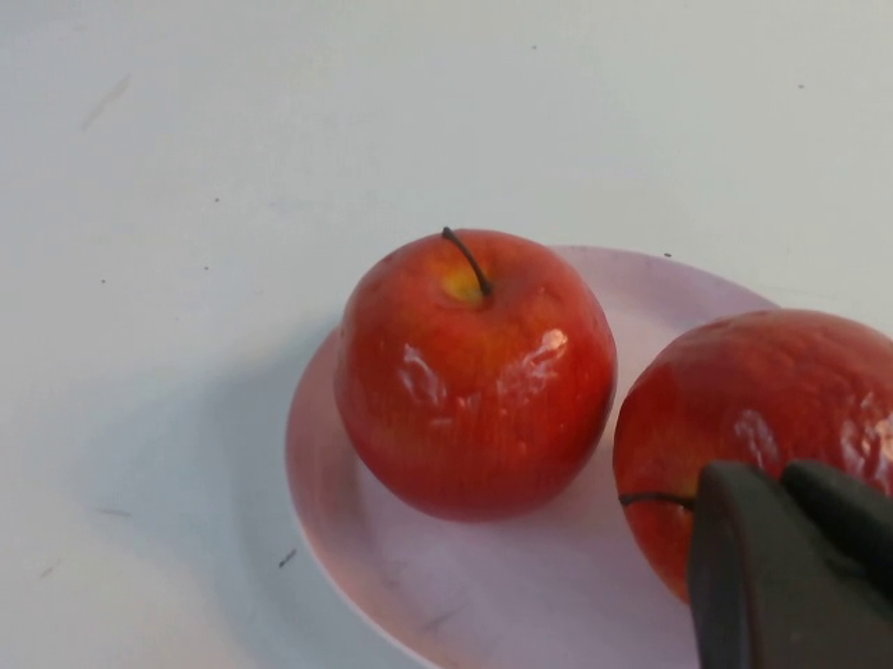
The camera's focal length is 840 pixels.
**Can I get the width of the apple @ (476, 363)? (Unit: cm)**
7.6 cm

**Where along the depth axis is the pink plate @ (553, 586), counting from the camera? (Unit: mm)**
235 mm

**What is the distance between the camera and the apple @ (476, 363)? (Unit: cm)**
20.7 cm

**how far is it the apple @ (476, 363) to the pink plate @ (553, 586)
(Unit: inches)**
2.8 in

